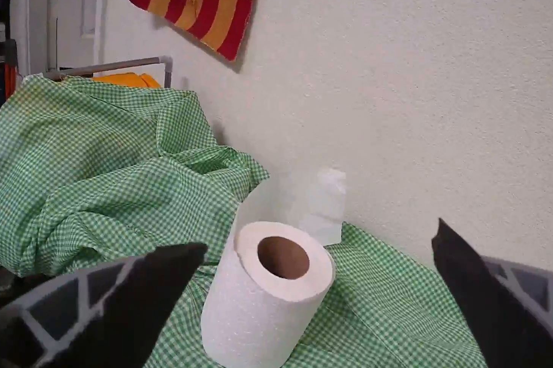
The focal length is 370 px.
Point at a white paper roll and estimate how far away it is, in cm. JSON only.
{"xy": [239, 319], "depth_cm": 27.3}
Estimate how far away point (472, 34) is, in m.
0.418
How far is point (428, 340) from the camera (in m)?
0.399
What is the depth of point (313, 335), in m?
0.352
